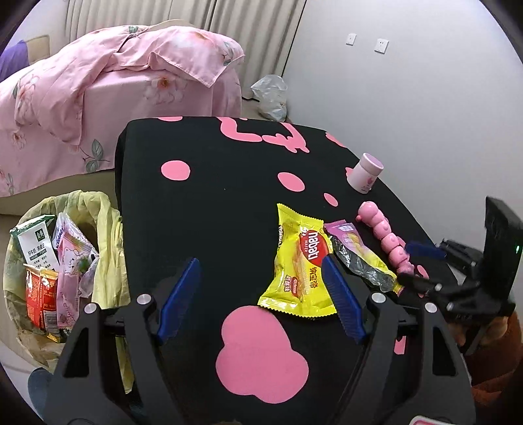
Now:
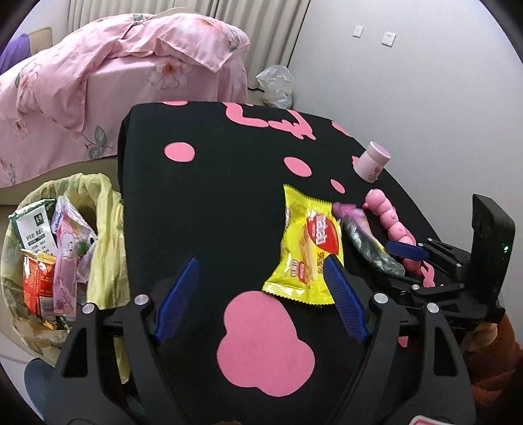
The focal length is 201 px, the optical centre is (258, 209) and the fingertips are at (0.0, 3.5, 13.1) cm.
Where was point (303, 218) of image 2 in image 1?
[296, 234]
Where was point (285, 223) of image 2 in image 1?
[278, 240]
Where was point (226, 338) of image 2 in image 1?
[223, 350]
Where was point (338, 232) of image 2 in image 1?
[330, 248]
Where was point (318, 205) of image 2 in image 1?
[310, 222]
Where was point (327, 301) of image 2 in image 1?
[320, 313]
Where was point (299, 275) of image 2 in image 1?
[292, 290]
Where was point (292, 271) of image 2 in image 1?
[285, 286]
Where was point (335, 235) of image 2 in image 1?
[326, 250]
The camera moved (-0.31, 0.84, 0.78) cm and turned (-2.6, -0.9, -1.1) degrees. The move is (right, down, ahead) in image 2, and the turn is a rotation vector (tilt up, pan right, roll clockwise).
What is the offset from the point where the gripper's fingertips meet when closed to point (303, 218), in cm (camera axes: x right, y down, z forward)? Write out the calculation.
Match in image 1: (296, 234)
Lens distortion: small
Without the rotation = (296, 234) rotated by (2.6, 0.9, 1.1) degrees = (299, 226)
Shift in y = 226 - 218 = 8 px, too small to triangulate
Depth by eye ≈ 20.3 cm
Right of the camera = (x - centre x) * depth / focal length = (303 - 258) * 20.3 / 201 = 4.5 cm
Down from the camera = (y - centre y) * depth / focal length = (218 - 209) * 20.3 / 201 = 0.9 cm
Offset = (right, down, depth) - fingertips = (4.5, 0.9, 20.3) - (0.0, 3.5, 13.1) = (4.5, -2.6, 7.2) cm
Between the fingers? no
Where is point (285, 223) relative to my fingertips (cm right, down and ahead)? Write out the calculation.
Match in image 1: (278, 240)
Lens distortion: small
Without the rotation = (278, 240) rotated by (2.6, 0.9, 1.1) degrees = (281, 231)
Shift in y = 231 - 223 = 8 px, too small to triangulate
Depth by eye ≈ 19.1 cm
Right of the camera = (x - centre x) * depth / focal length = (285 - 258) * 19.1 / 201 = 2.6 cm
Down from the camera = (y - centre y) * depth / focal length = (223 - 209) * 19.1 / 201 = 1.3 cm
Offset = (right, down, depth) - fingertips = (2.6, 1.3, 19.1) - (0.0, 3.5, 13.1) = (2.6, -2.2, 6.0) cm
Between the fingers? no
